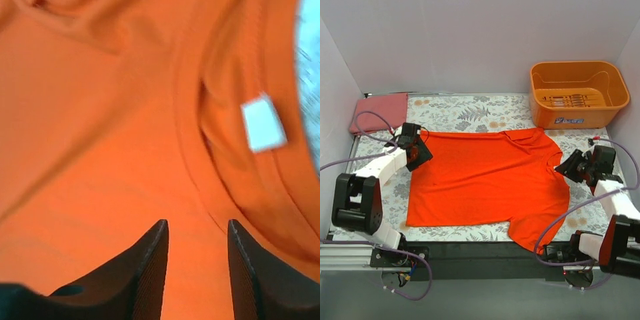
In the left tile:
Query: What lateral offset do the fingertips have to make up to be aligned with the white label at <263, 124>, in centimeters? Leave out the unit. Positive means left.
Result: -3.5
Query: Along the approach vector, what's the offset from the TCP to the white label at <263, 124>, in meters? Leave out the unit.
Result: 0.061
